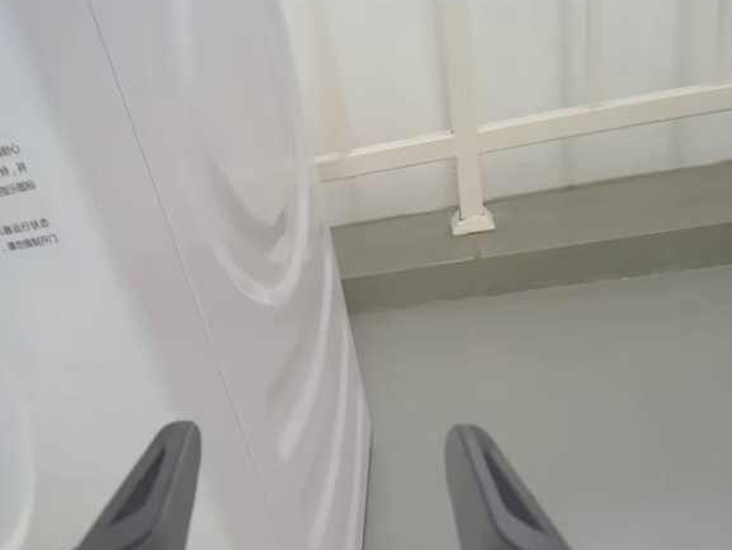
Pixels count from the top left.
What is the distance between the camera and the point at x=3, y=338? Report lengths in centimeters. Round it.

Somewhere near 24 cm.

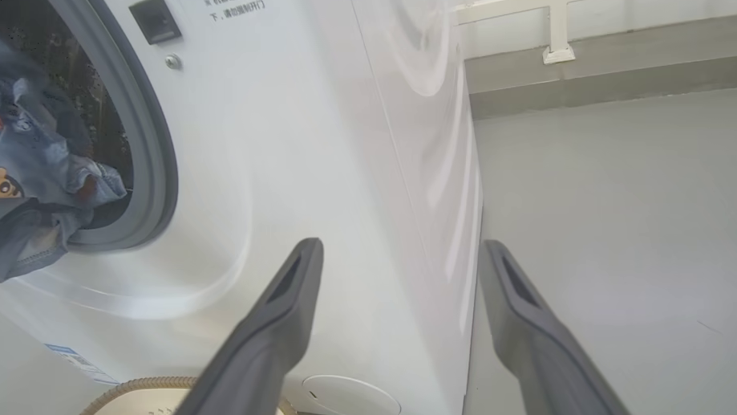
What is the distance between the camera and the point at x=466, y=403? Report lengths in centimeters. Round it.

Somewhere near 44 cm.

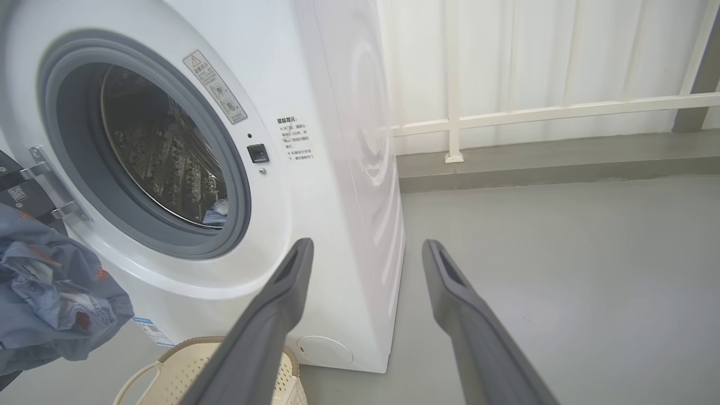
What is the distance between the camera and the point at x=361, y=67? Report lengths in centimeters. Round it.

Somewhere near 40 cm.

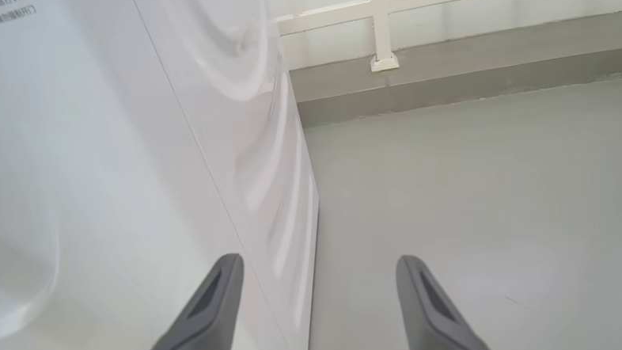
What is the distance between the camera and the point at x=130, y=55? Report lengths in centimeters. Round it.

Somewhere near 21 cm.

